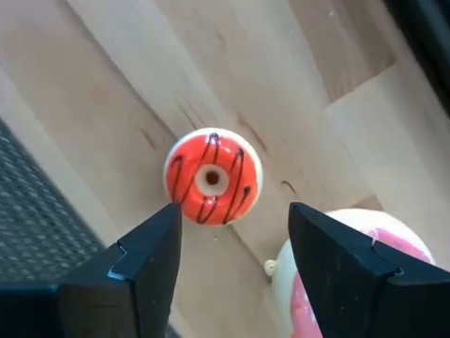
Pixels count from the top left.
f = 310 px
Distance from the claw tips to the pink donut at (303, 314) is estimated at 7.7 centimeters.
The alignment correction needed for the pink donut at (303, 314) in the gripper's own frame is 3.5 centimeters right and 6.5 centimeters down.
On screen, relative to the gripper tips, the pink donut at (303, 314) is lower.
